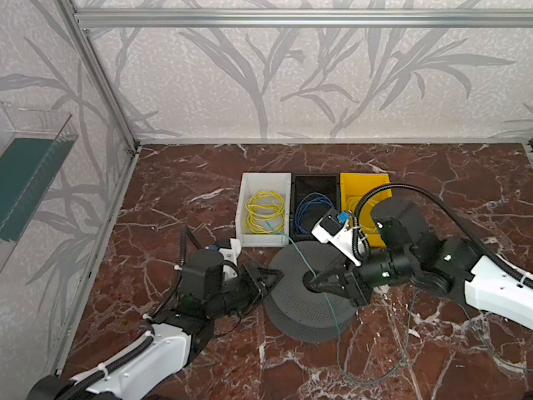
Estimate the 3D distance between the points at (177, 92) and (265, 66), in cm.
25.8
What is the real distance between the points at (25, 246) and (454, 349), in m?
0.882
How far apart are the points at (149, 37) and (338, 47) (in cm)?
45.7
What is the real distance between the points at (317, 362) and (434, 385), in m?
0.231
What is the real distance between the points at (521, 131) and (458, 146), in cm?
20.2
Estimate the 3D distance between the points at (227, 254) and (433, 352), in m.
0.462
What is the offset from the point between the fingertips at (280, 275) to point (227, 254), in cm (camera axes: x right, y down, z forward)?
-9.8, -4.9, -4.1
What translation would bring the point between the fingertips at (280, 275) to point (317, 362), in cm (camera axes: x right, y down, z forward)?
7.5, 17.1, -1.5
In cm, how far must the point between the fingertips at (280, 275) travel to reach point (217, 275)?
19.2
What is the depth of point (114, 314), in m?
0.913
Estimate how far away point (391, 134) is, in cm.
126.9
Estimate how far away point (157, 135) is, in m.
1.262
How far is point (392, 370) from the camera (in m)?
0.837
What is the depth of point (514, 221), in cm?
106.7
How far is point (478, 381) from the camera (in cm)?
83.2
